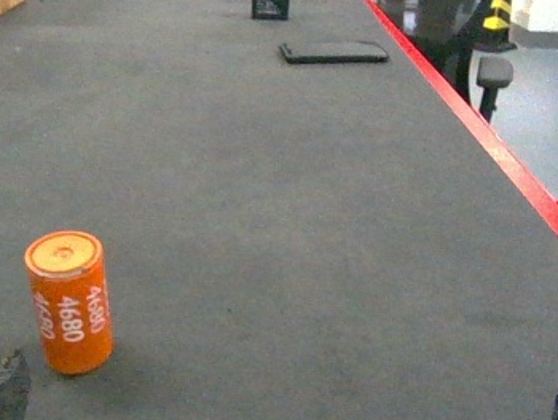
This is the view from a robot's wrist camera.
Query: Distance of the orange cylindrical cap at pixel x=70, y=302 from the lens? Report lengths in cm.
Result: 35.9 cm
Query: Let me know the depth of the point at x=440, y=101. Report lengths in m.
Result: 0.913 m
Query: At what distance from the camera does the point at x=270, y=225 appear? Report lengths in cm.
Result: 57.4 cm
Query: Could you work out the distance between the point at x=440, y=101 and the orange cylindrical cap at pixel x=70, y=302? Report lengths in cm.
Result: 68.0 cm
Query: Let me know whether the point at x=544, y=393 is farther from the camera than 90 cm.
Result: no
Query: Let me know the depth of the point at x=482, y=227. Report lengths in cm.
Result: 60.2 cm
